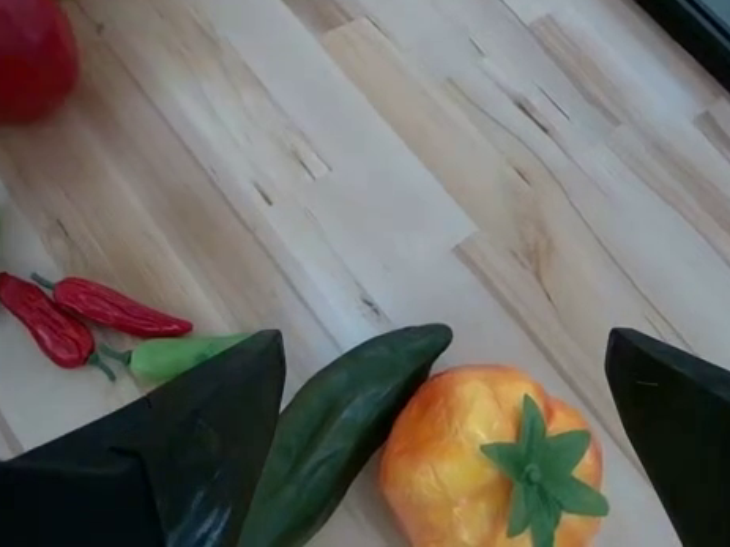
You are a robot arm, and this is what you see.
Would a block dropped immediately to the image-left of the dark green cucumber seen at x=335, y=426 crowd the space between the dark green cucumber and the orange pepper seen at x=446, y=489?
No.

If a divider is placed between the orange pepper seen at x=446, y=489 and the dark green cucumber, on which side of it in the image does the dark green cucumber end up, left or right?
Left.

